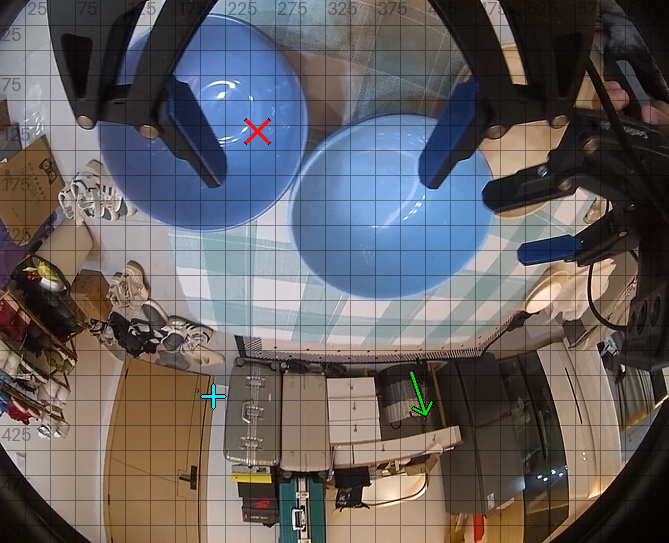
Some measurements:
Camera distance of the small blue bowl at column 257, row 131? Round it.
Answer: roughly 9in
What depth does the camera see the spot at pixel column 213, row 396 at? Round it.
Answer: roughly 77in
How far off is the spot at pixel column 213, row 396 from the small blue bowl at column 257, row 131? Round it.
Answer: roughly 96in
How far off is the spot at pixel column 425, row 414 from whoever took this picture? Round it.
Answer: roughly 65in
